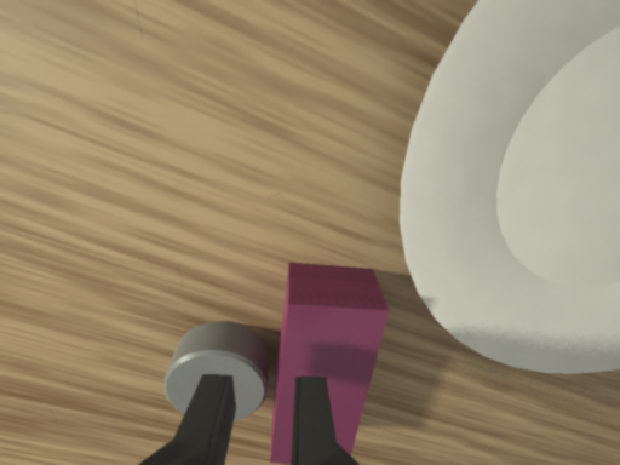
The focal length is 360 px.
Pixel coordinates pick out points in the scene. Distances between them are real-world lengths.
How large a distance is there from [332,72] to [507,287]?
113 millimetres

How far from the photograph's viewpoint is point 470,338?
0.155 m

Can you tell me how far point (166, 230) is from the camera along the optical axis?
143 mm

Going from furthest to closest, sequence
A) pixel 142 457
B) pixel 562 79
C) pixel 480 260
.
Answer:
pixel 142 457 > pixel 480 260 > pixel 562 79

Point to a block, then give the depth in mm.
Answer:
(327, 345), 135 mm

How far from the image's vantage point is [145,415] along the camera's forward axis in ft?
0.617

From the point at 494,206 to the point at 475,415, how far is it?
0.423ft

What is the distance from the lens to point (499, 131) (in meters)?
0.125

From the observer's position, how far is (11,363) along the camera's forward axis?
0.169 metres

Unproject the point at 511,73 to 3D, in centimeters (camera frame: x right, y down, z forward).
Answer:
(6.4, -5.0, 11.4)

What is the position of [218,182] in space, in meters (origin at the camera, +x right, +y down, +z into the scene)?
(-0.034, -0.019, 0.136)

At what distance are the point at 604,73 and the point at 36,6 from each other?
18.3 centimetres

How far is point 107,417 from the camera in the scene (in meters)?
0.187

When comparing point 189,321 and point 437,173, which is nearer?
point 437,173

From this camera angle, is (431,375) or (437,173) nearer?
(437,173)

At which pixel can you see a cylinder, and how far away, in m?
(219, 357), 0.147 m

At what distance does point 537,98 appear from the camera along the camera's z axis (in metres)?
0.124

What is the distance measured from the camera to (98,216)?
0.456 ft
